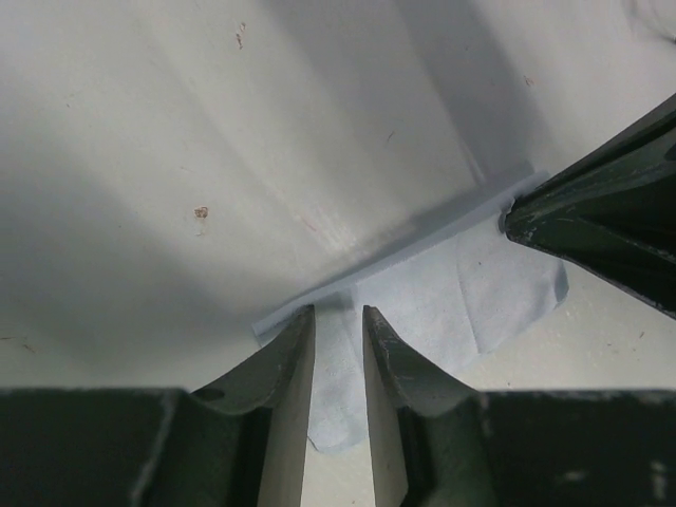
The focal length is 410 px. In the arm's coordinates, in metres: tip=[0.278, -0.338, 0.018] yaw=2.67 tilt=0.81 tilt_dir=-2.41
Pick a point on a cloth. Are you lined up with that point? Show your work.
Cloth: at (466, 301)
Spot straight below the gripper: (327, 302)
Gap right in the image ≈ 0.064 m
Gap up in the image ≈ -0.006 m
Image right, in the arm's axes = (cos(yaw), sin(yaw)) = (cos(2.67), sin(2.67)) = (-0.891, 0.454)
Image up, in the arm's axes = (-sin(yaw), cos(yaw)) = (-0.454, -0.891)
Move = gap right · image right + gap up · image up = 0.064 · (-0.891, 0.454) + (-0.006) · (-0.454, -0.891) = (-0.054, 0.034) m
New position = tip + move = (0.278, -0.338) + (-0.054, 0.034) = (0.224, -0.304) m
Distance to move = √((-0.054)² + 0.034²) = 0.064 m
Lined up (within 0.02 m)? 0.064 ≥ 0.02, so no
